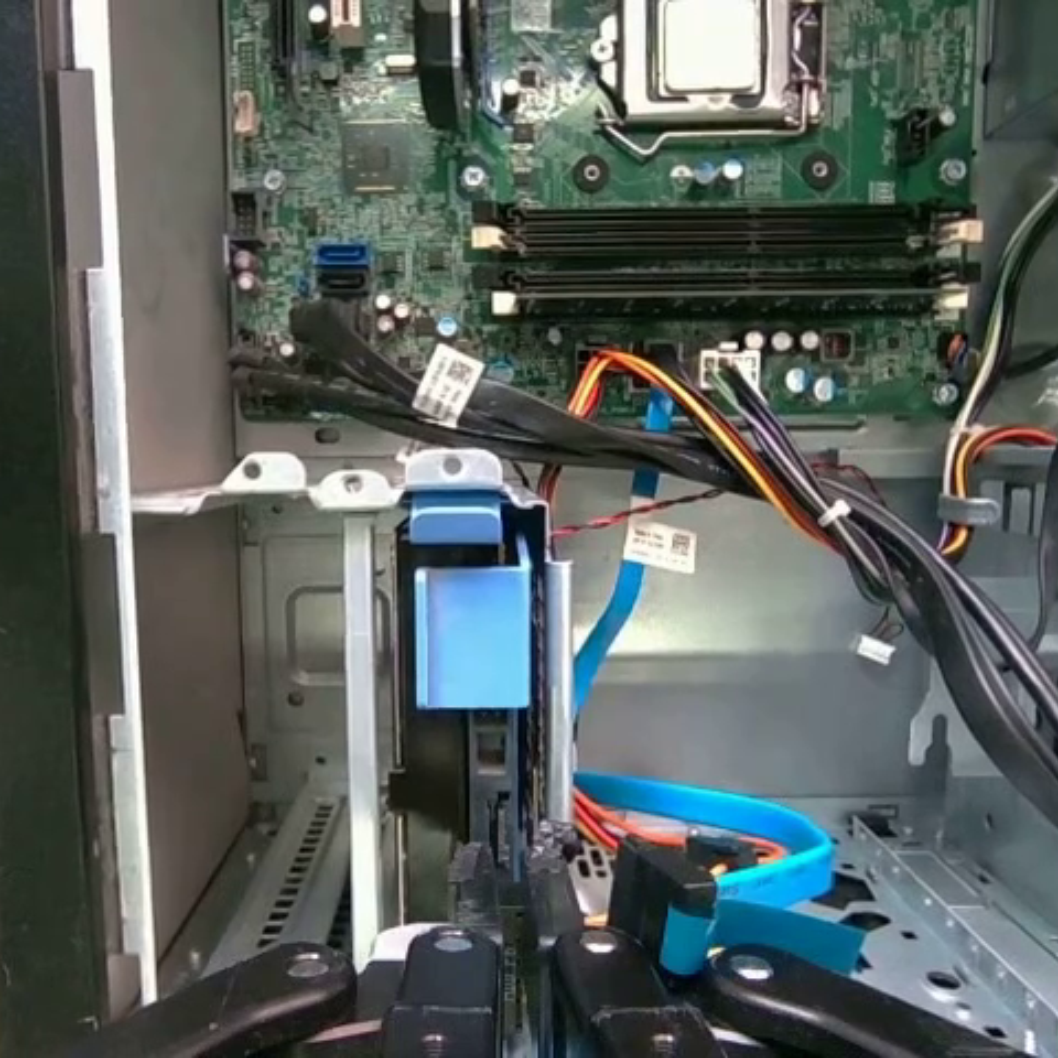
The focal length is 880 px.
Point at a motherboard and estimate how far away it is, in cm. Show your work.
Location: (704, 186)
Edge pixels: (232, 209), (970, 209)
Size in the image = 970 - 232 = 738 px
Actual size ≈ 23.6 cm
Depth = focal length · actual size / size in the image = 880 · 23.6 / 738 = 28.1 cm
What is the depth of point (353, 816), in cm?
16.7
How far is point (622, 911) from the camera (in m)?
0.124
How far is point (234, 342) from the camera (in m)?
0.289
